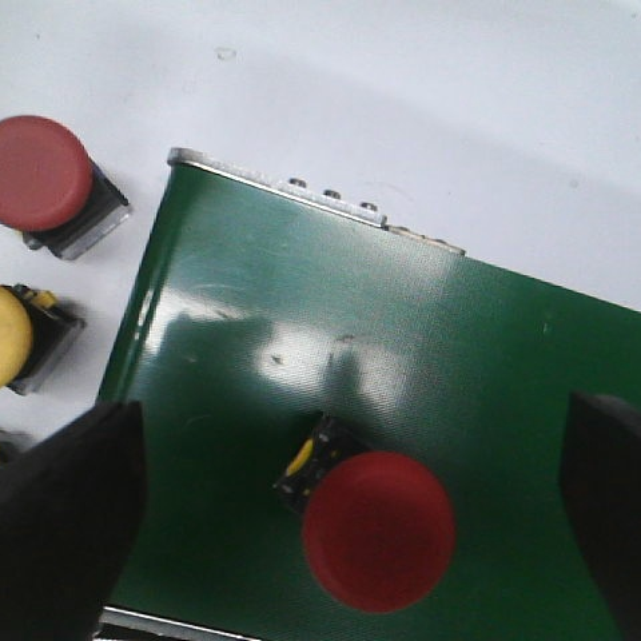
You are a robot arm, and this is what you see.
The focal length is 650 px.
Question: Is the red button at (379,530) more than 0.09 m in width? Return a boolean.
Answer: False

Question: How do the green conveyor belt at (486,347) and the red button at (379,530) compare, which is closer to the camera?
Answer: The red button.

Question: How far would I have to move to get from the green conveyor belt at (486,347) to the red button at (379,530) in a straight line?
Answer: 3.9 in.

